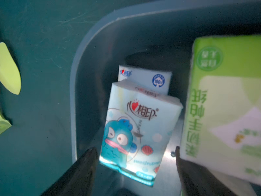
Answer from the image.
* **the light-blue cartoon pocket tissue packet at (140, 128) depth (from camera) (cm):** 7.9
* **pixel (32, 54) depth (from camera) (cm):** 20.0
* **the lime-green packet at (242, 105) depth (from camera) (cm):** 5.4
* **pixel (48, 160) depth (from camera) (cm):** 23.8
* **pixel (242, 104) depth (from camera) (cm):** 5.4
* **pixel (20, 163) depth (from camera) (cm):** 29.0
